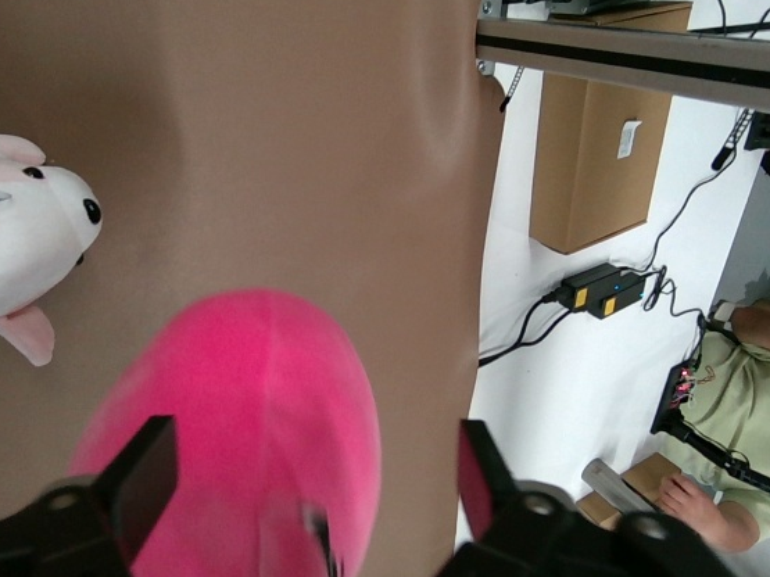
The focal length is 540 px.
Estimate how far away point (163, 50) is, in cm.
43.0
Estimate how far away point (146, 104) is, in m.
0.441
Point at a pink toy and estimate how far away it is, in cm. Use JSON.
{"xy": [260, 379], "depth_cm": 19.4}
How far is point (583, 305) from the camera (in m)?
0.879
